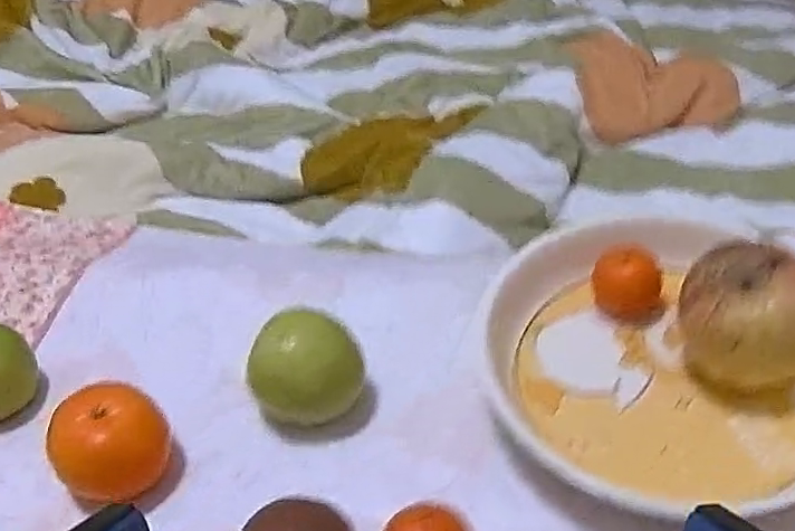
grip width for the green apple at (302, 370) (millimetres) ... 53
